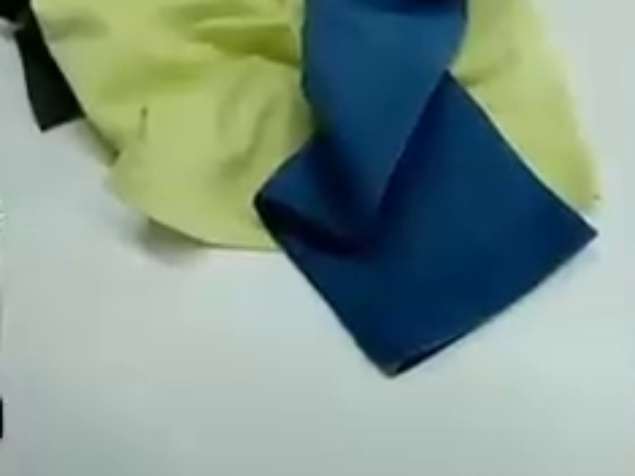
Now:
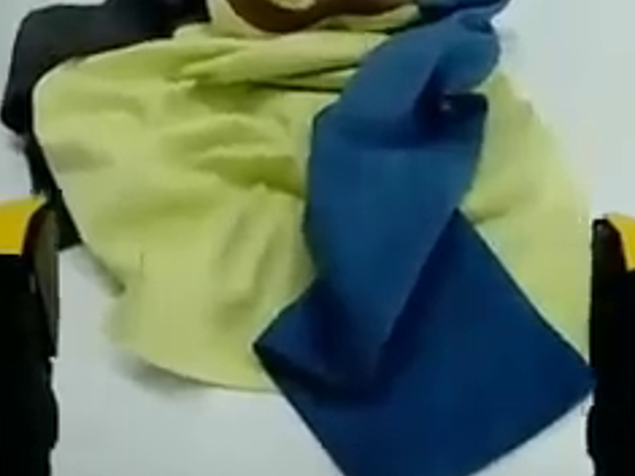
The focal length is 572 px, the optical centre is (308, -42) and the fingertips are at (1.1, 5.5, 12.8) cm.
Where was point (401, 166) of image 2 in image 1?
[392, 30]
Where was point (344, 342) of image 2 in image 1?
[344, 192]
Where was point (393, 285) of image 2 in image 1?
[389, 139]
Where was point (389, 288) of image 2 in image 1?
[386, 143]
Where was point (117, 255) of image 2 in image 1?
[116, 117]
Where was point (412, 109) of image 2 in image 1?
out of view
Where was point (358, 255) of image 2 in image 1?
[355, 111]
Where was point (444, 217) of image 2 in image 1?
[435, 78]
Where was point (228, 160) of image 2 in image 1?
[223, 30]
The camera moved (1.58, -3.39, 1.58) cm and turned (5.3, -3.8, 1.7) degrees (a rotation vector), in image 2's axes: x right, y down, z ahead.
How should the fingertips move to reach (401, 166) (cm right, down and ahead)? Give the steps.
Match in image 1: (392, 30)
Lens distortion: too large to triangulate
Estimated depth ≈ 22.0 cm
Right of the camera ≈ 3.8 cm
Down from the camera ≈ 8.5 cm
Offset = (right, down, depth) − fingertips = (3.8, 8.5, 22.0) − (1.1, 5.5, 12.8) = (2.7, 3.0, 9.2) cm
Between the fingers? no
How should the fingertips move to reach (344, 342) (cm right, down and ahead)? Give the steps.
Match in image 1: (344, 192)
Lens distortion: too large to triangulate
Estimated depth ≈ 16.1 cm
Right of the camera ≈ 1.2 cm
Down from the camera ≈ 12.9 cm
Offset = (right, down, depth) − fingertips = (1.2, 12.9, 16.1) − (1.1, 5.5, 12.8) = (0.1, 7.4, 3.3) cm
Between the fingers? no
